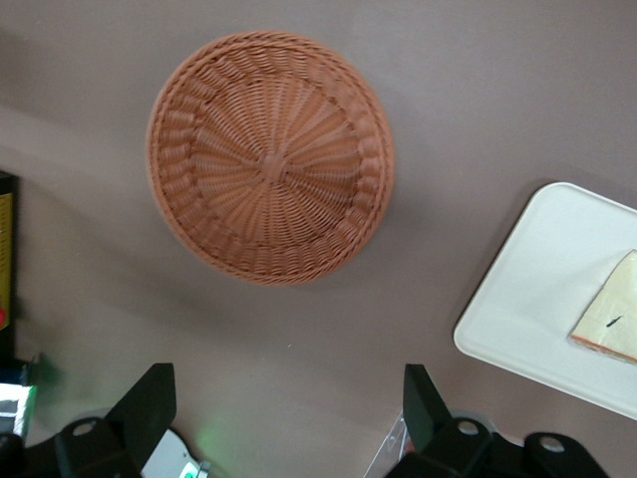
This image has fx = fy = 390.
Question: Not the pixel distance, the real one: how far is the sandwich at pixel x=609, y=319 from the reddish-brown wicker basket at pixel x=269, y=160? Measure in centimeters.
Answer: 50.4 centimetres

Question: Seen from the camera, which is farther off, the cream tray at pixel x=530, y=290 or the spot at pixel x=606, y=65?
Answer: the cream tray at pixel x=530, y=290

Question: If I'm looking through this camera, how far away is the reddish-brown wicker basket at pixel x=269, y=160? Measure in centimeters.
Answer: 49.5 centimetres

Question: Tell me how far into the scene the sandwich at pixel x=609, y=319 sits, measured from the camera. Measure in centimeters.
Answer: 52.0 centimetres

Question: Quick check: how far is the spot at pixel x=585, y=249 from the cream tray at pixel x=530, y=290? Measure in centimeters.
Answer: 8.5 centimetres

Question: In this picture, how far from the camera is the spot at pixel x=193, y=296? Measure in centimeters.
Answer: 58.8 centimetres

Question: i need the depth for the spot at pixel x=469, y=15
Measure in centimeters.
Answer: 43.2 centimetres

